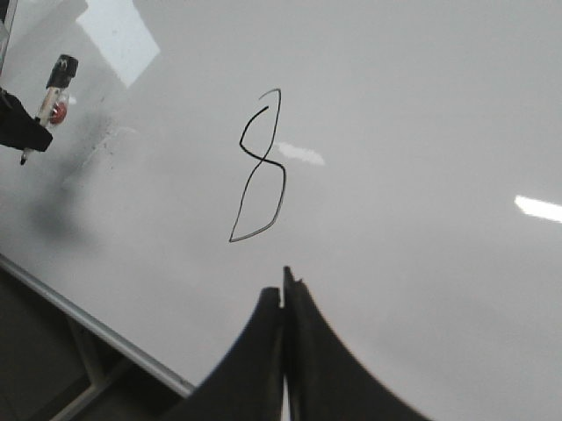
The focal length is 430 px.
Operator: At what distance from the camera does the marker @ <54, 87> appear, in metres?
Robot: 0.509
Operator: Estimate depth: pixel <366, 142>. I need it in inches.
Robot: 15.9
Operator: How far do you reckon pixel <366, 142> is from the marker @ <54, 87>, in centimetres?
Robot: 36.7
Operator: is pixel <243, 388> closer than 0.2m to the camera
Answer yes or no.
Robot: yes
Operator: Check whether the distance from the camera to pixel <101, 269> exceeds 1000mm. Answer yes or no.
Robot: no
